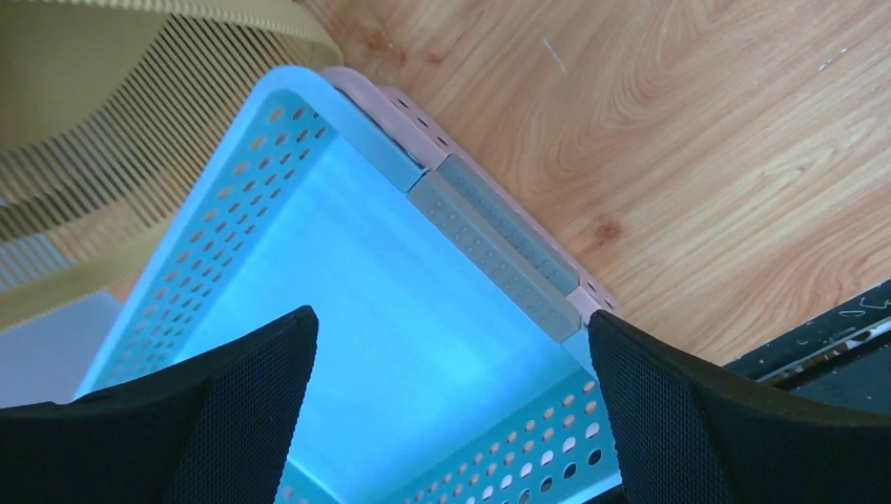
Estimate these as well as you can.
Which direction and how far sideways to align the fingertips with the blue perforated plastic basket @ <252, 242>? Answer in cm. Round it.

left by 14 cm

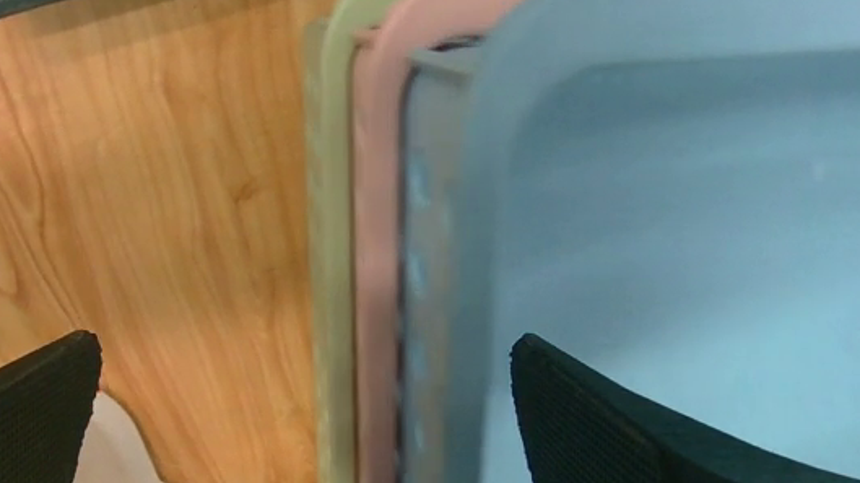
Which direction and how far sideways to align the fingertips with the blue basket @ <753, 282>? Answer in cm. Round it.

right by 12 cm

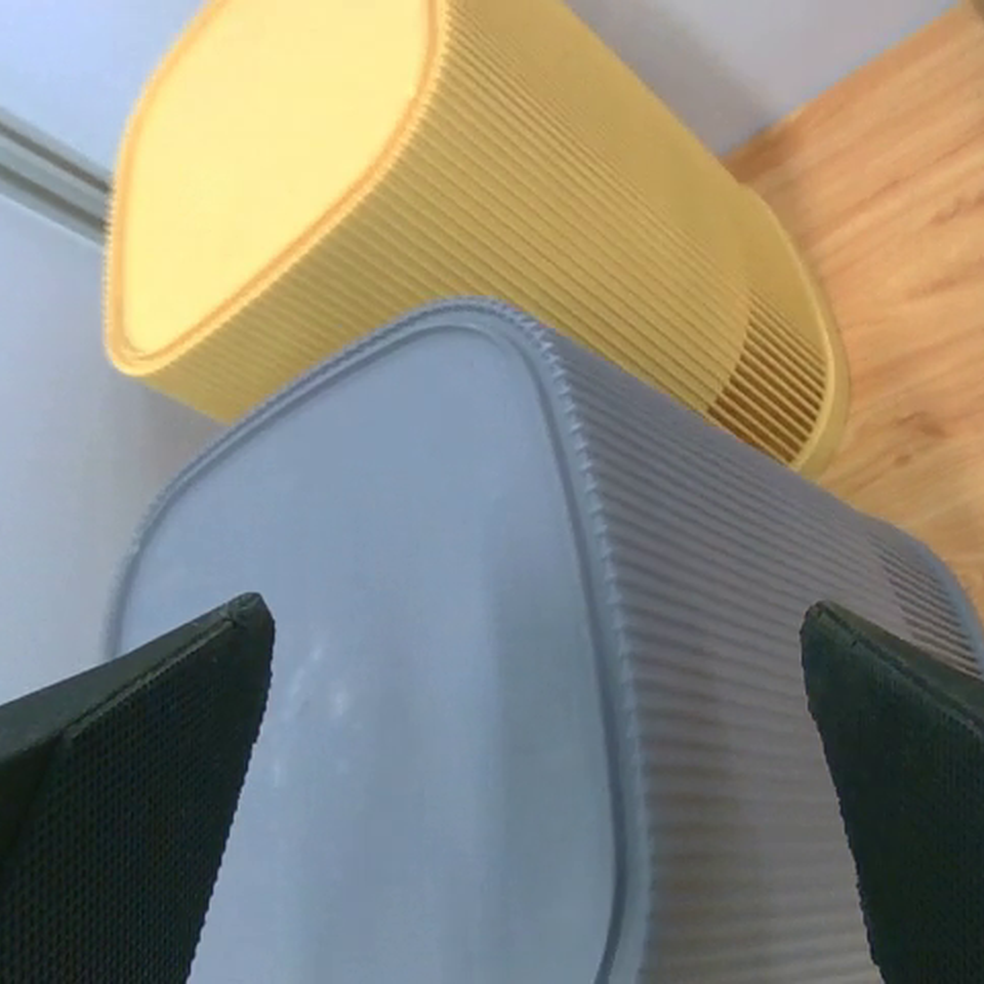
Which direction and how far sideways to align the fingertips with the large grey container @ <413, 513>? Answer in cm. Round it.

left by 3 cm

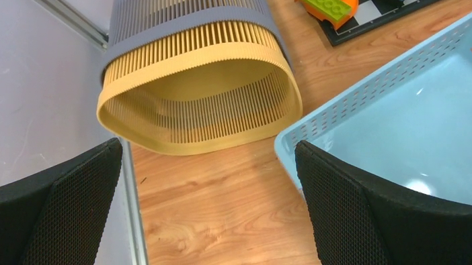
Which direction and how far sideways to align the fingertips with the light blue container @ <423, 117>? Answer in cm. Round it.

right by 28 cm

